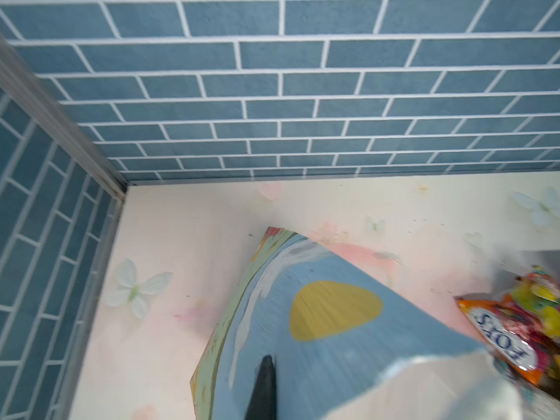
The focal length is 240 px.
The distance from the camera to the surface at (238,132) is 46.3 cm.
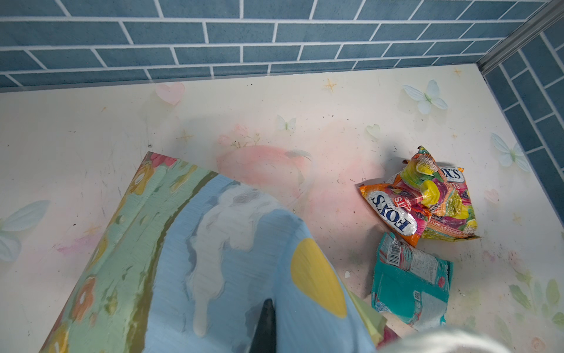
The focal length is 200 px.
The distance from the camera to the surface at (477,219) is 41.8 cm.
